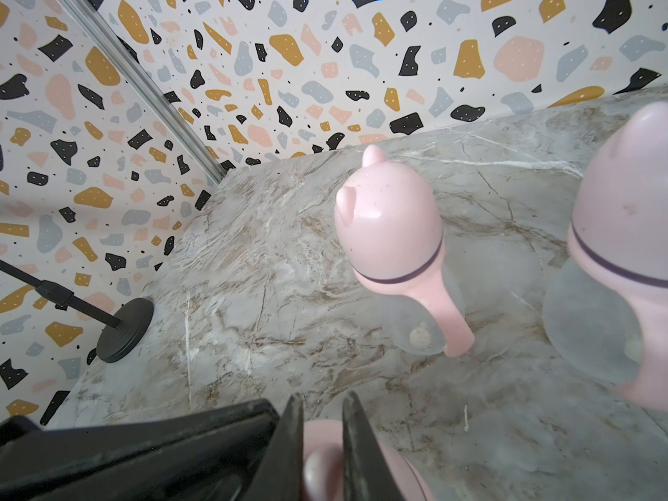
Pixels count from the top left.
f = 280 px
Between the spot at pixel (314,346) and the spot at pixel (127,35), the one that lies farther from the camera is the spot at pixel (127,35).
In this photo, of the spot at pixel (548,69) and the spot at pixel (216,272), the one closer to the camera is the spot at pixel (548,69).
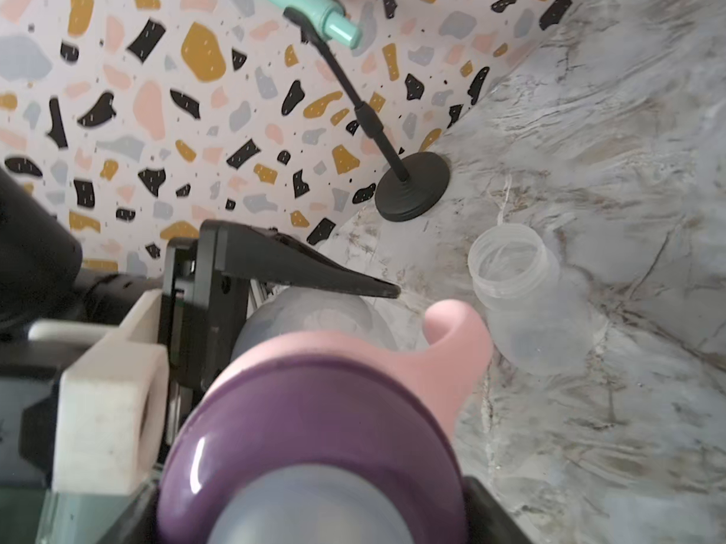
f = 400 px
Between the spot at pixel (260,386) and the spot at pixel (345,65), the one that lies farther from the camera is the spot at pixel (345,65).
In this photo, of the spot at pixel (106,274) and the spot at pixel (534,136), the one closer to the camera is the spot at pixel (106,274).
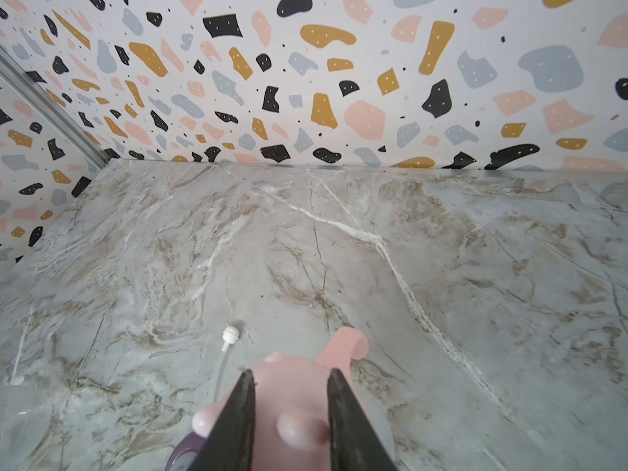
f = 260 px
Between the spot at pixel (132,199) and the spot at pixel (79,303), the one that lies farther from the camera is the spot at pixel (132,199).
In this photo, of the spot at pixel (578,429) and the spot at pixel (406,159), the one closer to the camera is the spot at pixel (578,429).
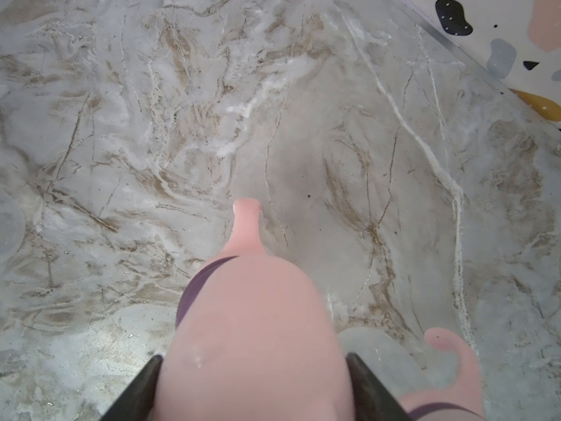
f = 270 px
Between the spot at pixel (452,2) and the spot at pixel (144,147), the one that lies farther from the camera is the spot at pixel (452,2).
